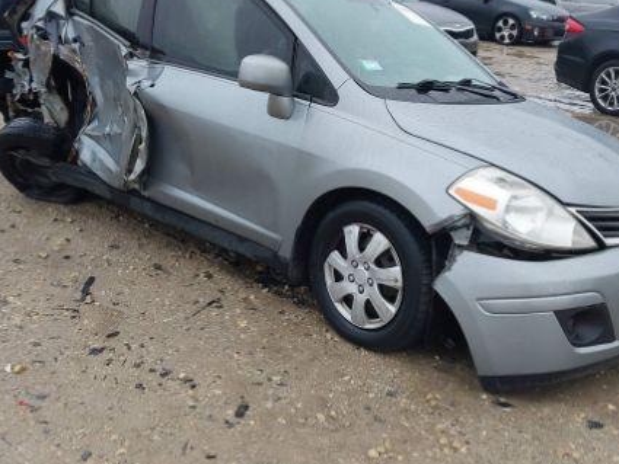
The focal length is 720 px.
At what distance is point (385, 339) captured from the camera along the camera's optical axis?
10.2 feet

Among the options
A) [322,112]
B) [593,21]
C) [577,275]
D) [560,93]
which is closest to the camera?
[577,275]

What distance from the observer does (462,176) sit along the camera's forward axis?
112 inches

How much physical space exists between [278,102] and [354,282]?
34.9 inches

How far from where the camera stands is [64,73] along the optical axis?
448 cm

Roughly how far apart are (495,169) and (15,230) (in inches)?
117

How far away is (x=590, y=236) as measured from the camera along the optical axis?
2.80 m

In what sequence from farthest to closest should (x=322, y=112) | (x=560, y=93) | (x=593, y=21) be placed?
(x=560, y=93) → (x=593, y=21) → (x=322, y=112)

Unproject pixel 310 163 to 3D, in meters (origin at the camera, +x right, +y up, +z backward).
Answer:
(0.01, 0.30, -3.20)

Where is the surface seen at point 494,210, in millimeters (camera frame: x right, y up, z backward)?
(713, 84, -2762)

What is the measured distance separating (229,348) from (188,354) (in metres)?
0.18

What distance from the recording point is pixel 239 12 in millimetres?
3609

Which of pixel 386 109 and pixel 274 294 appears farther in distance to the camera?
pixel 274 294

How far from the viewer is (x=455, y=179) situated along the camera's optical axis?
2.84m

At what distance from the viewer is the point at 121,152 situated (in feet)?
12.9

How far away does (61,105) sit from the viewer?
452cm

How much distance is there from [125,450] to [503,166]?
5.83ft

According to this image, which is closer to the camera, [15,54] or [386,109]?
[386,109]

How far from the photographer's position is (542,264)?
2.72 meters

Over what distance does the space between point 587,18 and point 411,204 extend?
22.6 feet

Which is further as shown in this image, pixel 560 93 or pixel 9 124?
pixel 560 93

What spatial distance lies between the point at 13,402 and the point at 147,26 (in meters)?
2.13

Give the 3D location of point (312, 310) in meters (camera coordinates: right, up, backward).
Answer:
(0.02, -0.38, -3.58)
